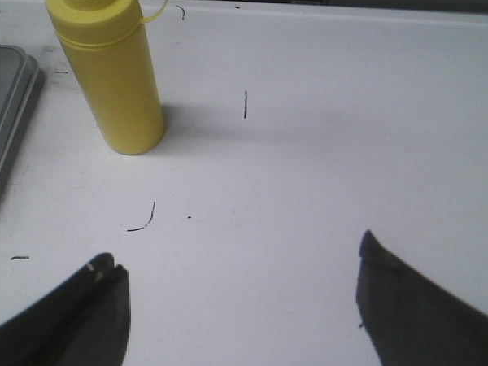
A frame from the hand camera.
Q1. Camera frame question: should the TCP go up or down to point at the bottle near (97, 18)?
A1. up

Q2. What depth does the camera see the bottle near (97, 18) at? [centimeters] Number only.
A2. 26.3

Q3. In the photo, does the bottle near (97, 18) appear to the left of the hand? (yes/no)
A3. Yes

